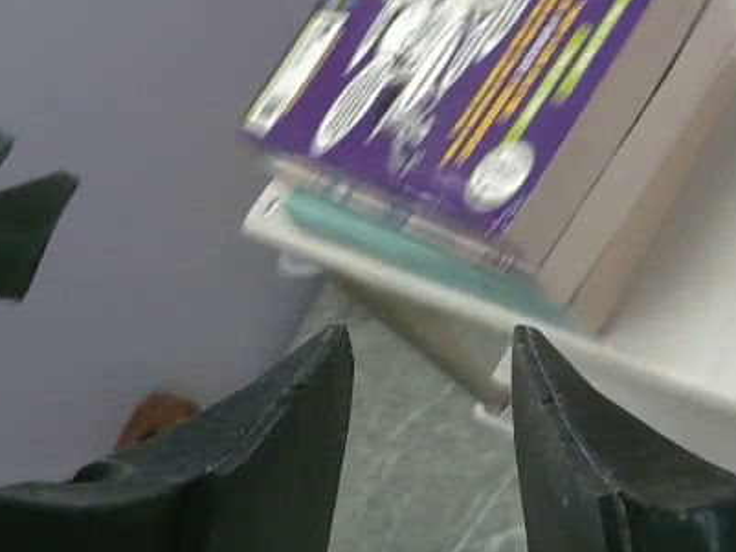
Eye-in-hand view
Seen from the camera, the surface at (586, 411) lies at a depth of 9.4 cm.
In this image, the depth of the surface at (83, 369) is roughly 81.3 cm.
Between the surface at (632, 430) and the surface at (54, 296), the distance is 77.9 cm.
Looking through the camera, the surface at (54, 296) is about 78.2 cm away.
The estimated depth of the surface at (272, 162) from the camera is 35.8 cm.
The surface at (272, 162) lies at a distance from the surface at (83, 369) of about 54.5 cm.
